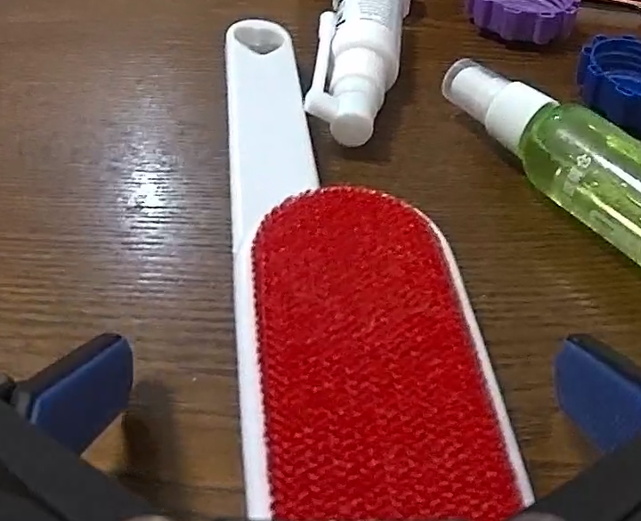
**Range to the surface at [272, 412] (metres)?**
0.131 m

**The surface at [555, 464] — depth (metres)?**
0.153 m

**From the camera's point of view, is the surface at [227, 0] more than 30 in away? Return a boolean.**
false

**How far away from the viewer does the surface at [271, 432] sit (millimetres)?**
128 mm

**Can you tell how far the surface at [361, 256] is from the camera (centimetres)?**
15.9 cm

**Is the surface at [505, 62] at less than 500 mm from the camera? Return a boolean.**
true

